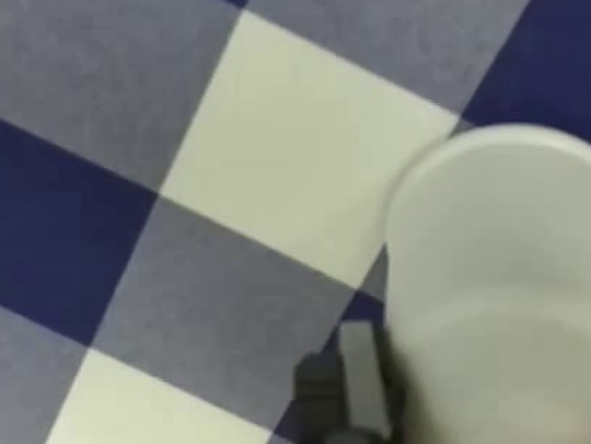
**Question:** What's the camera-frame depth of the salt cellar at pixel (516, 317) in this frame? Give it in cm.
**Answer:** The camera is 15.0 cm from the salt cellar at pixel (516, 317).

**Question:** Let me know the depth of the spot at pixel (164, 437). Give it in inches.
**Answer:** I'd estimate 9.3 in.

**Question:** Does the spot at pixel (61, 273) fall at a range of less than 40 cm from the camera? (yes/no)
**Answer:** Yes

